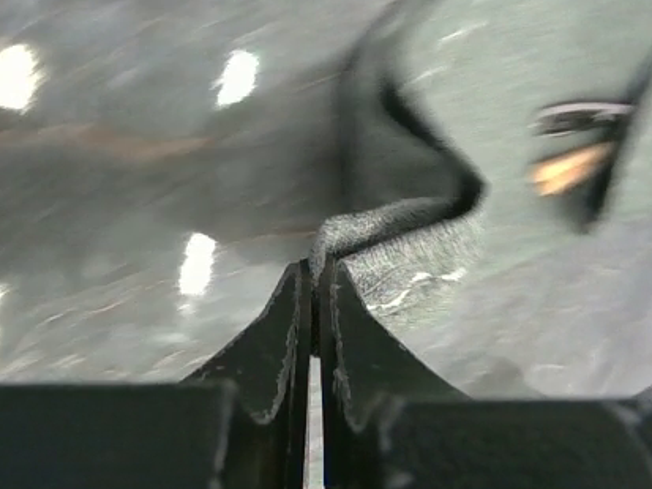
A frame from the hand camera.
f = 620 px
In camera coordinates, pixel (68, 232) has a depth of 0.146 metres.
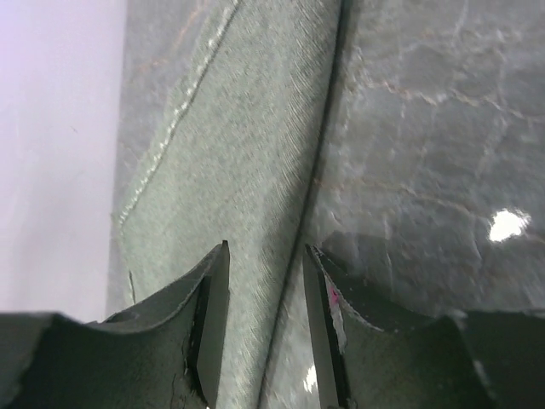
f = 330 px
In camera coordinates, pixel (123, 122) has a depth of 0.425 metres.
